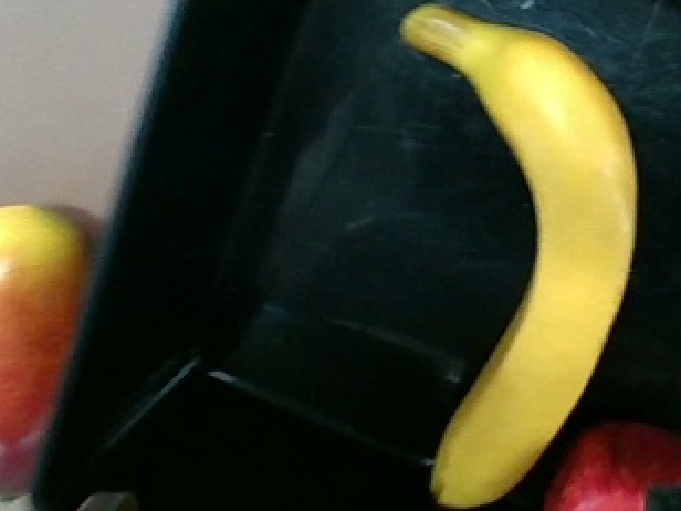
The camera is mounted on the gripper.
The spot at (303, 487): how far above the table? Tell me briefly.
Relative to the table, the height of the spot at (303, 487) is 1.5 inches.
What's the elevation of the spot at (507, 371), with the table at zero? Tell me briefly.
The spot at (507, 371) is 1.4 inches above the table.
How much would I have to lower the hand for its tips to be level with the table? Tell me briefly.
The tool tip's height over the table is 6.8 inches.
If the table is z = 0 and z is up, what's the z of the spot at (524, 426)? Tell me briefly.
The spot at (524, 426) is 1.4 inches above the table.
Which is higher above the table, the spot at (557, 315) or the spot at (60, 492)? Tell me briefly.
Of the spot at (557, 315) and the spot at (60, 492), the spot at (60, 492) is higher.
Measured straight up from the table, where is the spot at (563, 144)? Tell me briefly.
Measured up from the table, the spot at (563, 144) is at 1.4 inches.
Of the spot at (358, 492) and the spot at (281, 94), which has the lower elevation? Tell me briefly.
The one that's lower is the spot at (281, 94).
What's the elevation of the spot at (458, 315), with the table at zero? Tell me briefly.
Relative to the table, the height of the spot at (458, 315) is 0.0 inches.
